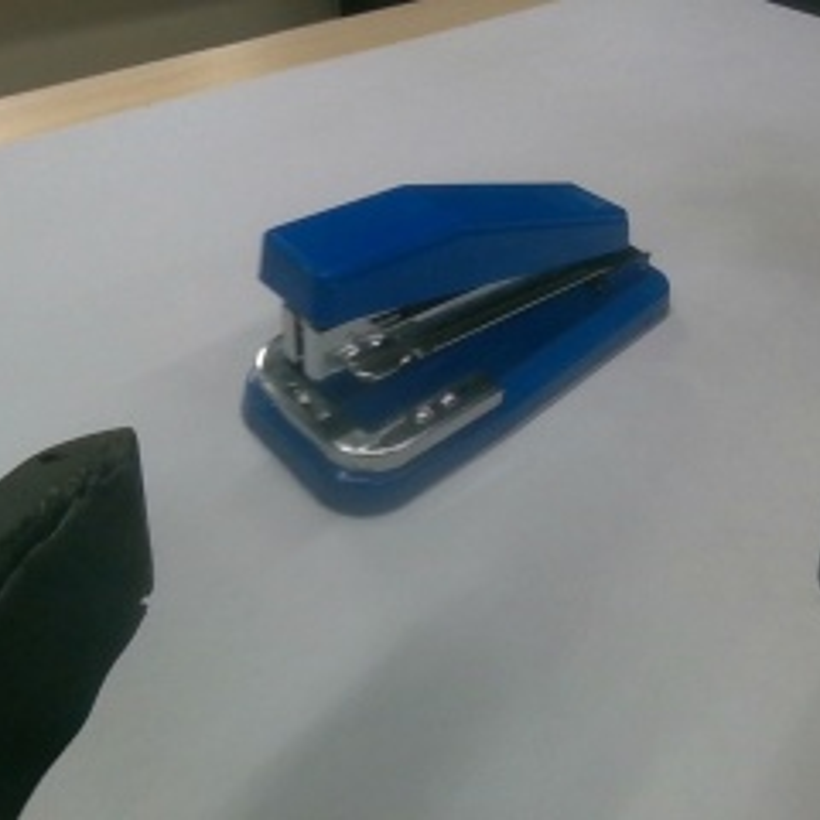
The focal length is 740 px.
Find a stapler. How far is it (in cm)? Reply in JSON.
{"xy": [507, 281], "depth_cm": 20.0}
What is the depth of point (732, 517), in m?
0.181
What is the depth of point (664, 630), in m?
0.159
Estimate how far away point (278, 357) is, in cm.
18.9
